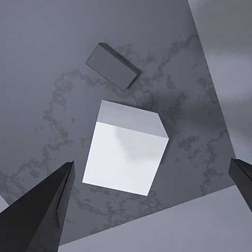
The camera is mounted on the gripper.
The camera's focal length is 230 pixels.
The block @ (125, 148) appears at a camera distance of 17.3 cm.
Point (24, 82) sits 20.6 cm from the camera.
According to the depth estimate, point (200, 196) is 26.2 cm from the camera.
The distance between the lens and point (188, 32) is 19.3 cm.
